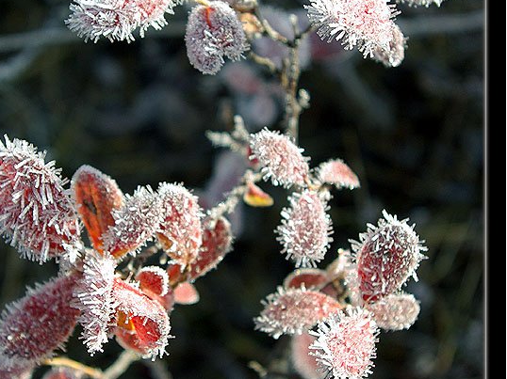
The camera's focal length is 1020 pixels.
open gripper how much for the orange-red leaf at column 95, row 201?

About 0.6cm, judging by the image.

Tell me how far into the scene the frozen plant sits, measured from the camera.

Around 13.6cm.

Find the depth of the orange-red leaf at column 95, row 201.

The depth is 13.9cm.

Can you measure the frozen plant at column 171, row 219 to the orange-red leaf at column 95, row 201?

It's about 1.1cm.

